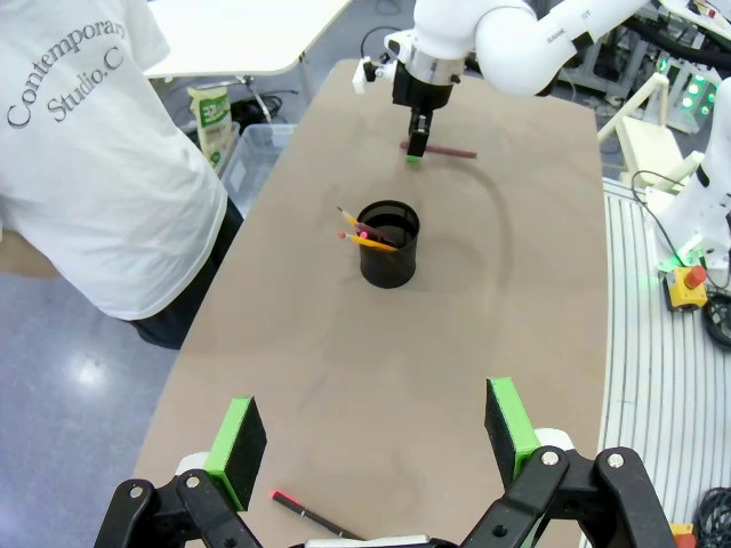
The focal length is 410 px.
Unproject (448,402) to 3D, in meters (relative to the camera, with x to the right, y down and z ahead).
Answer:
(0.104, 0.155, 0.515)

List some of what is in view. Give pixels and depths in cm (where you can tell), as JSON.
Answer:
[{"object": "holder", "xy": [388, 244]}, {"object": "black pen", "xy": [314, 516], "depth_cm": 44.3}]

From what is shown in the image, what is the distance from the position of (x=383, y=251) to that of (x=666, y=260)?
2.183 feet

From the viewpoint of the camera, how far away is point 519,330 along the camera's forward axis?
0.557 m

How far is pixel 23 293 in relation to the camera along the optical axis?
1.735 m

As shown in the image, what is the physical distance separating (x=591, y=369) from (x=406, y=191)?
407mm

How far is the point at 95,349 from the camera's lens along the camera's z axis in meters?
1.569

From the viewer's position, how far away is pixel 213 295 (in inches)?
23.75

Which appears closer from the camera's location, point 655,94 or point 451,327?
point 451,327

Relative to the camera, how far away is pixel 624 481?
78 millimetres

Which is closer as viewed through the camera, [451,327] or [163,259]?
[451,327]

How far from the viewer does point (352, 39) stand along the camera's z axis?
104.68 inches

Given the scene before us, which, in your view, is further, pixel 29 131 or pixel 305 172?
pixel 305 172

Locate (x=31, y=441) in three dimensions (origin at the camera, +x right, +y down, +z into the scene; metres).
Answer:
(-1.562, 0.737, 1.359)

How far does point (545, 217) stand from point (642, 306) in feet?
0.989

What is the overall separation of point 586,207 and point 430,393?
1.417 ft

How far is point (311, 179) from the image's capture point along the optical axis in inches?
27.63

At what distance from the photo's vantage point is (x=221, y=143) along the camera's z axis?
5.852ft
